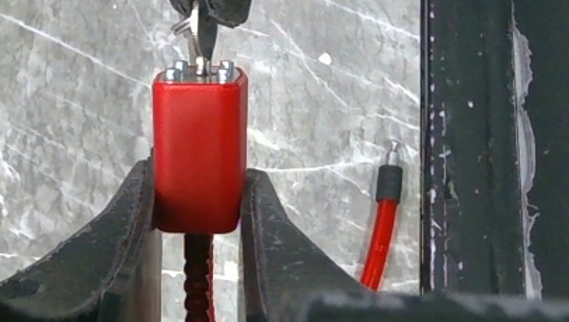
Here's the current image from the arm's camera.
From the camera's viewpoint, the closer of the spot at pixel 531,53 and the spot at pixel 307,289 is the spot at pixel 307,289.
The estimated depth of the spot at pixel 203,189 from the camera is 0.118 m.
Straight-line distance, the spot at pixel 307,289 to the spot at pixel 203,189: 0.044 m.
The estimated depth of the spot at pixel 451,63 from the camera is 0.468 m.
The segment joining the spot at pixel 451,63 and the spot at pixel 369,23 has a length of 0.071 m.
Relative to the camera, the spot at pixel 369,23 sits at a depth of 0.480 m.
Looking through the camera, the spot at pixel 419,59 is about 0.471 m away.
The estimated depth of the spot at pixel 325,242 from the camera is 0.437 m.
